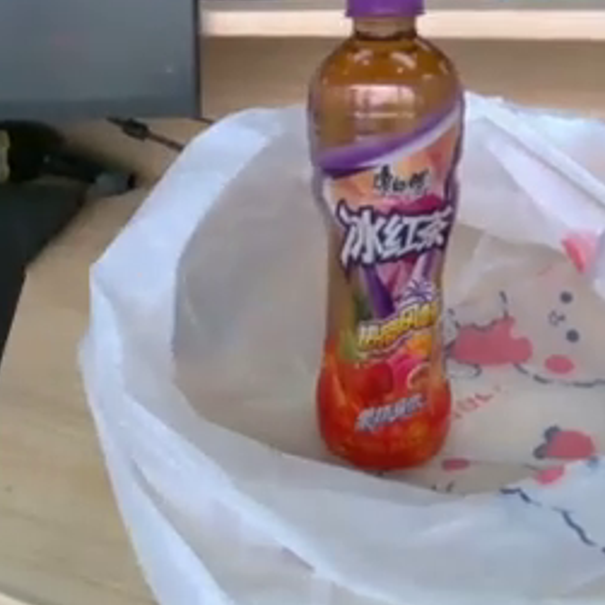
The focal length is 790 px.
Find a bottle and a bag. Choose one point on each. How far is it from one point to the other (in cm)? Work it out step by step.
Bottle: at (386, 92), depth ≈ 30.8 cm
Bag: at (488, 560), depth ≈ 28.6 cm
Difference across the image ≈ 17.8 cm
Depth difference = 30.8 - 28.6 = 2.2 cm
Total distance = √(difference across the image² + depth difference²) = √(17.8² + 2.2²) = 17.9 cm
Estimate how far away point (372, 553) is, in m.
0.280
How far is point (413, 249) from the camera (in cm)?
33.0
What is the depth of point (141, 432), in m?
0.276
